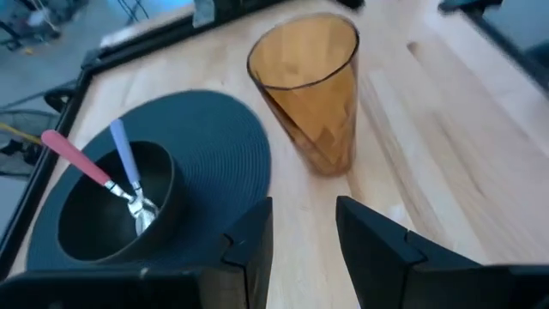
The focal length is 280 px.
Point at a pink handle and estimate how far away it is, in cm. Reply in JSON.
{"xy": [54, 141], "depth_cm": 32.1}
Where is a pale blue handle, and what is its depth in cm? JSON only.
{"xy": [117, 125], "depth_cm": 33.3}
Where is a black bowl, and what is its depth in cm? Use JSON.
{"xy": [99, 240], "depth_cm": 31.6}
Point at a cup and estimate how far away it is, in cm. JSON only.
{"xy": [302, 57], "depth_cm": 24.9}
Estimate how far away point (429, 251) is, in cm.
6.4
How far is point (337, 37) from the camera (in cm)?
22.9
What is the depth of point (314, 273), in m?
0.266
